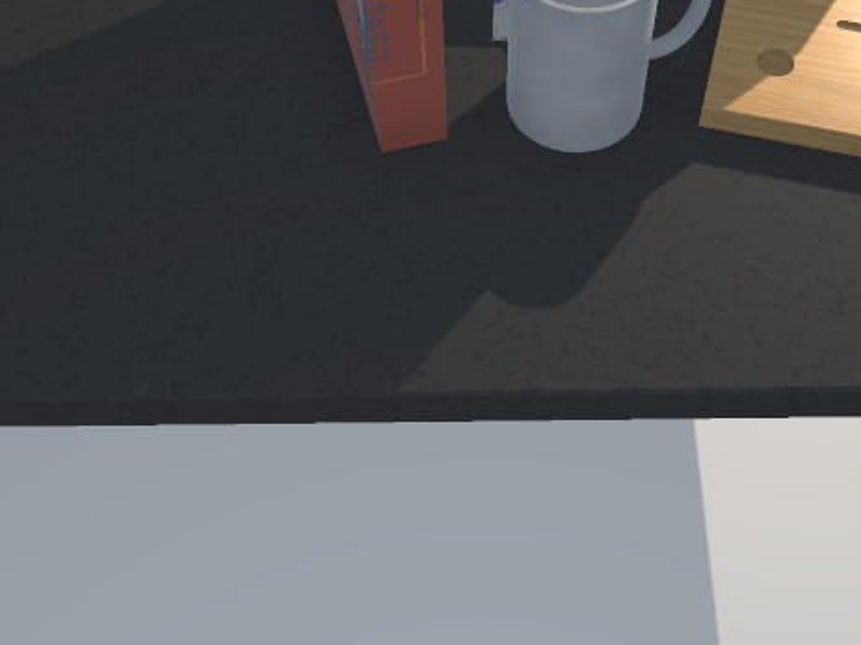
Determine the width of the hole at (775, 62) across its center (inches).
0.8 inches.
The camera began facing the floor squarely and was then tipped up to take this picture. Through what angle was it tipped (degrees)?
32 deg.
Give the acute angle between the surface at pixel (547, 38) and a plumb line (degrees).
0 deg.
